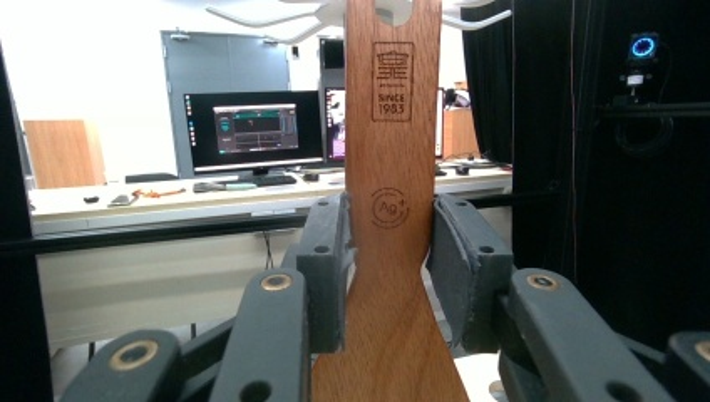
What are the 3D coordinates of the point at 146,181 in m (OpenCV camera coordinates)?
(-1.086, -0.102, 1.879)

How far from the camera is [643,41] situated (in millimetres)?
1182

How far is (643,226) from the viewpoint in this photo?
1280mm

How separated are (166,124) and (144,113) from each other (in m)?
0.237

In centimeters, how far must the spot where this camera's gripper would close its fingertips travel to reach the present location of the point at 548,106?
146.6

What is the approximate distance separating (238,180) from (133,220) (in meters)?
0.523

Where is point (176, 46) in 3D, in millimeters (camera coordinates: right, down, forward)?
(-1997, -1735, 4031)

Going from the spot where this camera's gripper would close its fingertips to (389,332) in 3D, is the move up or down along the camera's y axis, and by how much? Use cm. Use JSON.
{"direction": "down", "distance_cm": 3.3}

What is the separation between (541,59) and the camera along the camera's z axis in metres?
1.311

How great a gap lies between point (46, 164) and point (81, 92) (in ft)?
2.749

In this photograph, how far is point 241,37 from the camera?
13.932ft

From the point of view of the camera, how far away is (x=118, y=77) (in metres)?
3.784

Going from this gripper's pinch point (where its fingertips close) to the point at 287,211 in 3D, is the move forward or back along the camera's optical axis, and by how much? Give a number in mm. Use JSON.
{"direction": "forward", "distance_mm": 1027}

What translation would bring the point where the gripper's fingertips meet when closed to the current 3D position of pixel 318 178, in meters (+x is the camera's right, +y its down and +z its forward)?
(-0.187, -0.119, 1.653)

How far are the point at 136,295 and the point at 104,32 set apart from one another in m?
3.588

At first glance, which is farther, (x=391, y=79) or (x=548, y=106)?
(x=548, y=106)

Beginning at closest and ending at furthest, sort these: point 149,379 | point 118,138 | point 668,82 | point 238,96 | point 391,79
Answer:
point 149,379
point 391,79
point 668,82
point 238,96
point 118,138

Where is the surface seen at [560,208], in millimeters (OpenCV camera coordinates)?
(790, 27, 1398)

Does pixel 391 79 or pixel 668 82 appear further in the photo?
pixel 668 82

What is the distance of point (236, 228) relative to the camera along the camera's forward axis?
1065mm

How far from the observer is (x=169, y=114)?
4.024 meters

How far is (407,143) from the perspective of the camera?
102 mm

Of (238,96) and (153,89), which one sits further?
(153,89)

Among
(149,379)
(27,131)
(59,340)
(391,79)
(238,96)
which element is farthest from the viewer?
(27,131)

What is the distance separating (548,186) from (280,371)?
1563 millimetres

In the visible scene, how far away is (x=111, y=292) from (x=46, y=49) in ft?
11.742

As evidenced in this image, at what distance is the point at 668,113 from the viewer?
1.103 m
